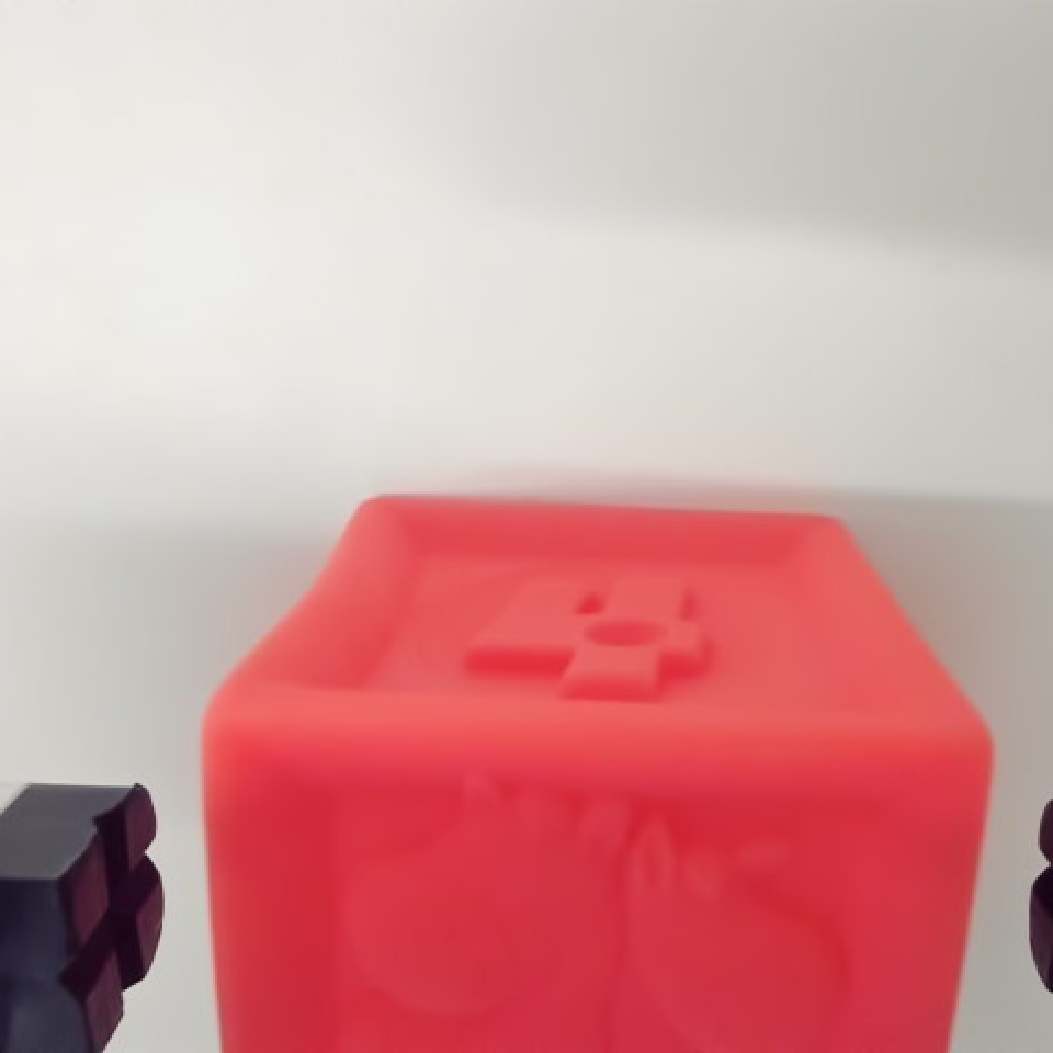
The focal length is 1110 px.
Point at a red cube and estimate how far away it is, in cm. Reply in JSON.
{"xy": [573, 779], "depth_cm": 7.6}
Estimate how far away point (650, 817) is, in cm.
7.7
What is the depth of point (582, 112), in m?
0.11
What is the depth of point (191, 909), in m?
0.14
